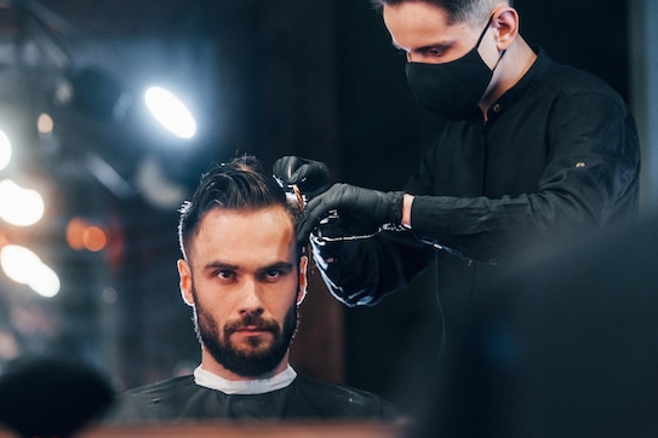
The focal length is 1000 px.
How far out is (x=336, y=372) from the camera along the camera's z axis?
10.7 feet

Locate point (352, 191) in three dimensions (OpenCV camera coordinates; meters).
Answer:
(0.05, -0.06, 2.10)

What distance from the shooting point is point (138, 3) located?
15.0 feet

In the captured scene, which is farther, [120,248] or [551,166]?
[120,248]

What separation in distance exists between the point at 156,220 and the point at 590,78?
3835mm

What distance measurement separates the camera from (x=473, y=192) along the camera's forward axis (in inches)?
86.0

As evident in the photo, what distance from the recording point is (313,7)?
3.77 metres

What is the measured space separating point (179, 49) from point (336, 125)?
1178 mm

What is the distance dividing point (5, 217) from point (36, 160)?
55cm

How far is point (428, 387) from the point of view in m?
0.40

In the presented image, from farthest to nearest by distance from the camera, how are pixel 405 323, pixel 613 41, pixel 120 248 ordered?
pixel 120 248 → pixel 405 323 → pixel 613 41

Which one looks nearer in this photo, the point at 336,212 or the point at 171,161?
the point at 336,212

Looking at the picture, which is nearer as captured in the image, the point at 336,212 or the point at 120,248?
the point at 336,212

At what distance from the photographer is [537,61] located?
2.17m

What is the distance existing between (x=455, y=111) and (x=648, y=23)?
74 centimetres

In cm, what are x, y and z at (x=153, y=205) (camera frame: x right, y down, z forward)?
(-86, -7, 491)

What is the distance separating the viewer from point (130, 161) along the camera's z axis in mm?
4628

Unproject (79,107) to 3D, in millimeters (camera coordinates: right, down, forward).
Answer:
(-1114, -500, 4469)

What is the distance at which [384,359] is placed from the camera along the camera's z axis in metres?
3.25

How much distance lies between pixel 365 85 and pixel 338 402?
3.61 ft

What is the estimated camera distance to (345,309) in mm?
2960

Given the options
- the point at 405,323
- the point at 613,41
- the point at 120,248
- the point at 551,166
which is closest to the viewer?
the point at 551,166

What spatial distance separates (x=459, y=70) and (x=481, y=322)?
5.98 ft
